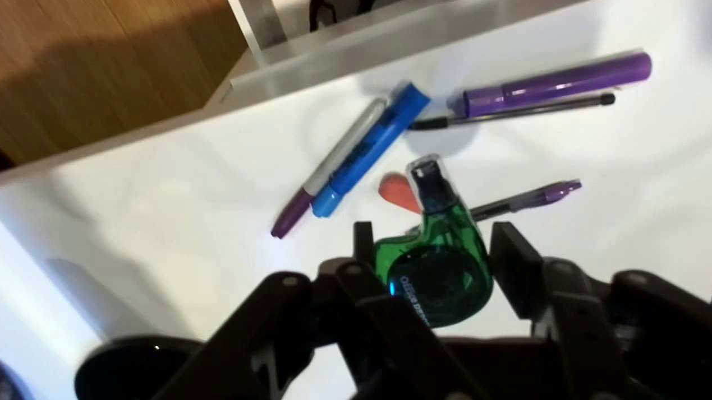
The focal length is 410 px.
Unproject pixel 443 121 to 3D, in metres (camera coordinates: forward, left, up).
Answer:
(0.280, -0.059, 0.054)

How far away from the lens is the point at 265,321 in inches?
3.93

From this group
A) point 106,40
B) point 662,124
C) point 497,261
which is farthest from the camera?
point 106,40

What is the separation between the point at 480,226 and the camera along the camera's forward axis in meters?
0.34

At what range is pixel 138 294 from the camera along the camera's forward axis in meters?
0.36

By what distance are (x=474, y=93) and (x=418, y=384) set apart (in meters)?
0.23

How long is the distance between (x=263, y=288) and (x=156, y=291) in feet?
0.95

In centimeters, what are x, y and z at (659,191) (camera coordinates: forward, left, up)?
(32.9, -24.3, 0.7)

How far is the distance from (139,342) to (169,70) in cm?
75.9

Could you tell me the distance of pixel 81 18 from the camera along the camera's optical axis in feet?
2.95

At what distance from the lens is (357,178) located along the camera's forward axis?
0.961 ft

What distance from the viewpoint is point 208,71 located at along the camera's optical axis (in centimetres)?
96.4

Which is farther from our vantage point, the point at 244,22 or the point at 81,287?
the point at 244,22

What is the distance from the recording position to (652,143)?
304mm

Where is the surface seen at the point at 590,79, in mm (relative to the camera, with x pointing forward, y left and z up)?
(263, -150, 77)

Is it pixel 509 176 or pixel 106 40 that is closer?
pixel 509 176

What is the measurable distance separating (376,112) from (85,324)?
0.33m

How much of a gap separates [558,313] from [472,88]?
0.21 metres

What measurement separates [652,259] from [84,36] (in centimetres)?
111.1

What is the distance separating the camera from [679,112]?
291mm

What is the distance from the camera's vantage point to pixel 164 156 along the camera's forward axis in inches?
11.36

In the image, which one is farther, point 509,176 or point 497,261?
point 509,176

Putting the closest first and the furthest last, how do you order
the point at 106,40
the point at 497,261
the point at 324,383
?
the point at 497,261 < the point at 324,383 < the point at 106,40
